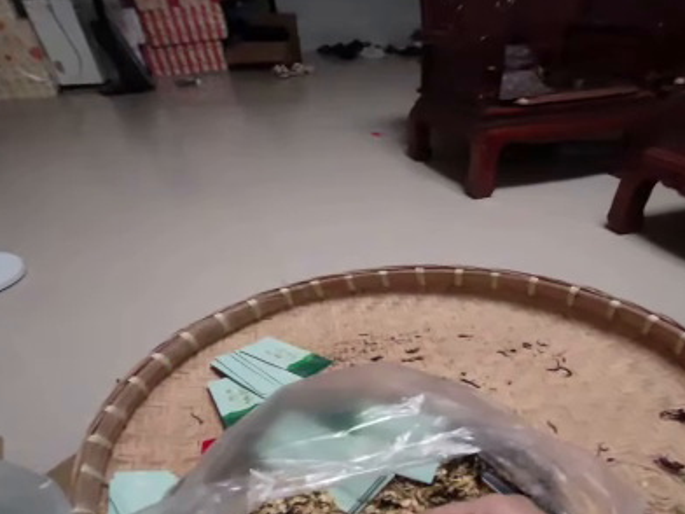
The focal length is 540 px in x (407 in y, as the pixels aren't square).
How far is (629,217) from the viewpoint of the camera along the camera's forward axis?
187.1cm

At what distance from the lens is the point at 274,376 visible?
64.3cm

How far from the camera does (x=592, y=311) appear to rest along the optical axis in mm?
691

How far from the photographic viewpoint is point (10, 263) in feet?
5.838

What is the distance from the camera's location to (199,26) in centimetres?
491.7

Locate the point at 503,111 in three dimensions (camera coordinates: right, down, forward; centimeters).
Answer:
(55.5, -62.5, 200.3)

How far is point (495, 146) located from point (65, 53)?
12.533 feet

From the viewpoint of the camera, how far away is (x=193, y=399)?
64.5 centimetres

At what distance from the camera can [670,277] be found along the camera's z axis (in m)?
1.646

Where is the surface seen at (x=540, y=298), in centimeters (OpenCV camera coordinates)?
(26.9, 7.8, 72.7)

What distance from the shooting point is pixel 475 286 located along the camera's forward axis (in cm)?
76.4

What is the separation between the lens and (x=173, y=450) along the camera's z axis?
57.2 cm

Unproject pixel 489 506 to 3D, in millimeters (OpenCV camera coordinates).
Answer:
(87, 193, 285)

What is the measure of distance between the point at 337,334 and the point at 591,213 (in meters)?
1.608
